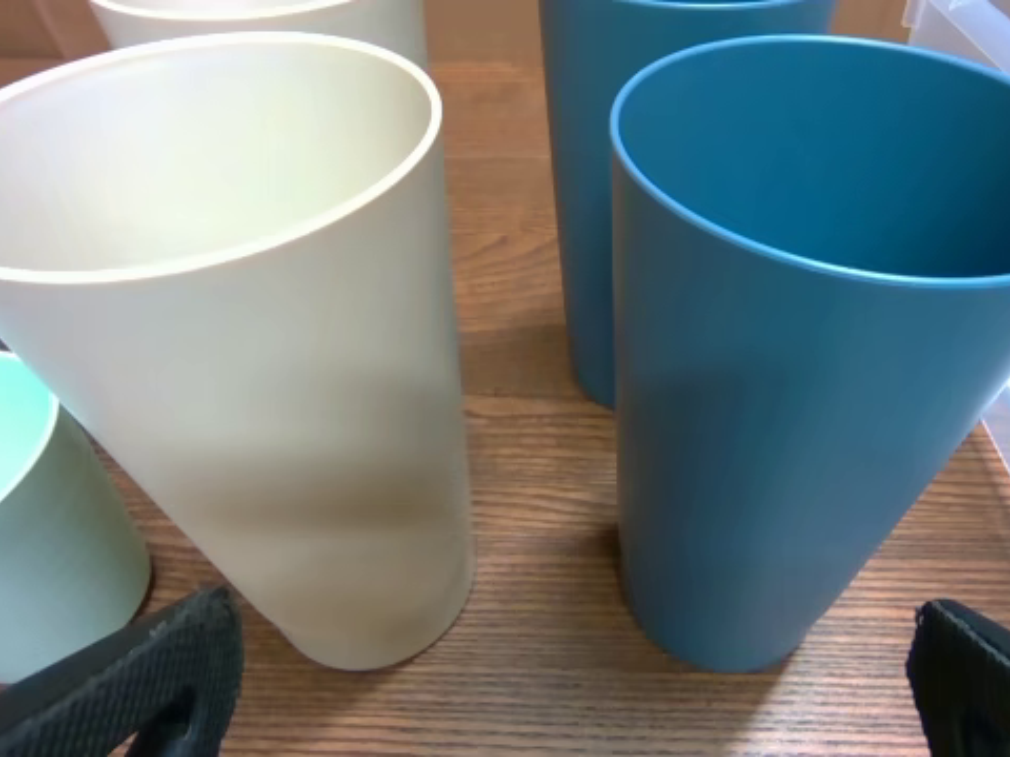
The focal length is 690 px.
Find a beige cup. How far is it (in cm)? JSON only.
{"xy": [243, 316], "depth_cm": 10.5}
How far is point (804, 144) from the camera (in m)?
0.166
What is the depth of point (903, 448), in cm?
12.5
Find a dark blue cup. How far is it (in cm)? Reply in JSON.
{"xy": [830, 316], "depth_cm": 10.0}
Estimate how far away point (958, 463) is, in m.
0.274
